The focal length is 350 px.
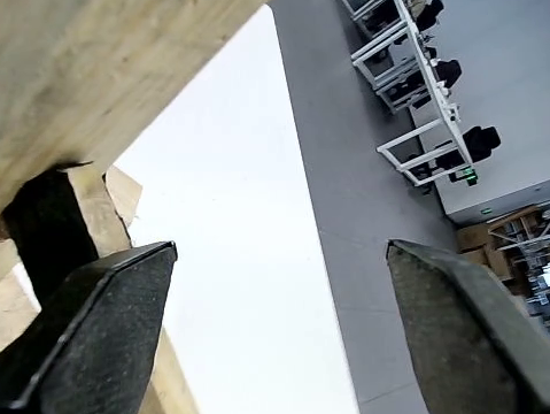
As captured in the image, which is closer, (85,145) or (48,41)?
(48,41)

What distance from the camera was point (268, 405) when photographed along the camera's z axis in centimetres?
28.3

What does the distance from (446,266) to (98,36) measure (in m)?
0.077

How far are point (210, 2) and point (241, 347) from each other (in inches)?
10.47

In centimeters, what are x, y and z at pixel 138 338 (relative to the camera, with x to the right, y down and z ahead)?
(-3.1, 2.9, 7.7)

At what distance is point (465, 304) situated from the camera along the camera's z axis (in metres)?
0.060

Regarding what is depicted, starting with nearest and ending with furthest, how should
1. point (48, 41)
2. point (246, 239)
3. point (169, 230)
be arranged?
point (48, 41) → point (169, 230) → point (246, 239)

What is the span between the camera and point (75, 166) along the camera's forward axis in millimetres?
85

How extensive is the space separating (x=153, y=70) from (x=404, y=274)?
0.075 m

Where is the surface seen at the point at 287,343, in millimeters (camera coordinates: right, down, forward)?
(12, 132, 329)

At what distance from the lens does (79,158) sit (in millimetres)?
85

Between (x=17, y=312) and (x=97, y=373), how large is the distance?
0.132m

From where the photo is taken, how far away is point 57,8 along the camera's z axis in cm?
6.1

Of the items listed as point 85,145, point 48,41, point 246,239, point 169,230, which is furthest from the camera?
point 246,239

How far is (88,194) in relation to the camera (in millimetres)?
85

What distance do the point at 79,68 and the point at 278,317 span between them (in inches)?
11.83

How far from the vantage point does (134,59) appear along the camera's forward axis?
0.229 feet

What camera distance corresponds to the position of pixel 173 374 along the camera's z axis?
9.7 cm

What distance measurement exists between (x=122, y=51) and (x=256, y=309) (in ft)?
0.904

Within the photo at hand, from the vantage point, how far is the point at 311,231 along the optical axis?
43.9 cm

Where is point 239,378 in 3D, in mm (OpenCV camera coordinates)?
(-28, 137, 270)

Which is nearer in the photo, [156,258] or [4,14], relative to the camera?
[4,14]
